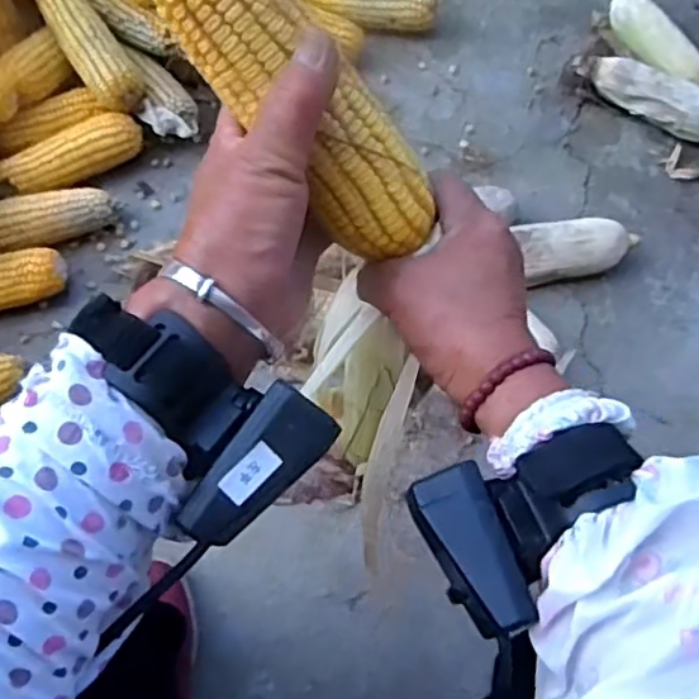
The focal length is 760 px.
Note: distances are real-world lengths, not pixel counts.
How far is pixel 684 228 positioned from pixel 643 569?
0.679 m

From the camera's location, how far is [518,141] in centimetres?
90.4

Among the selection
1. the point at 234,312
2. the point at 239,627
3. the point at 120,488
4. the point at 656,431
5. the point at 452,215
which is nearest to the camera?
the point at 120,488

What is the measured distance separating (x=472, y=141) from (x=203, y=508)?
0.708 metres

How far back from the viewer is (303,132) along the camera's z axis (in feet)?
0.996

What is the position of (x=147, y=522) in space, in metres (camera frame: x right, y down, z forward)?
(-0.075, 0.064, 0.286)

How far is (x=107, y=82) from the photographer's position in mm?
821

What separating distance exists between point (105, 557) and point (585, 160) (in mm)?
779

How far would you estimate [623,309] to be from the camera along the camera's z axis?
2.676 ft

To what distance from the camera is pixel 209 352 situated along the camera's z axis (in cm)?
29.3

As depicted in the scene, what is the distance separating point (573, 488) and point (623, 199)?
25.69 inches

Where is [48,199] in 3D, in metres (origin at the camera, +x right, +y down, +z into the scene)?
(-0.315, -0.157, 0.804)

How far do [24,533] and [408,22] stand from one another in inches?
33.16

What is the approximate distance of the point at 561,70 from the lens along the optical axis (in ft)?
3.070

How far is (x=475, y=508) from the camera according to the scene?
319mm

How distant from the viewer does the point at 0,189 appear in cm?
82.5

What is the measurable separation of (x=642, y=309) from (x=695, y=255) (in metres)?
0.102

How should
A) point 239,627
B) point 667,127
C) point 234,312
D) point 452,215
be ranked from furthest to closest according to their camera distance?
point 667,127
point 239,627
point 452,215
point 234,312

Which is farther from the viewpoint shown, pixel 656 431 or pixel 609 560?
pixel 656 431

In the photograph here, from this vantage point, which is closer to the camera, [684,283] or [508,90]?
[684,283]

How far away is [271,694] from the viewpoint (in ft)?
2.189

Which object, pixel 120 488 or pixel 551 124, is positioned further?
pixel 551 124

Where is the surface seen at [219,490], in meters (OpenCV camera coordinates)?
(-0.050, 0.055, 0.296)
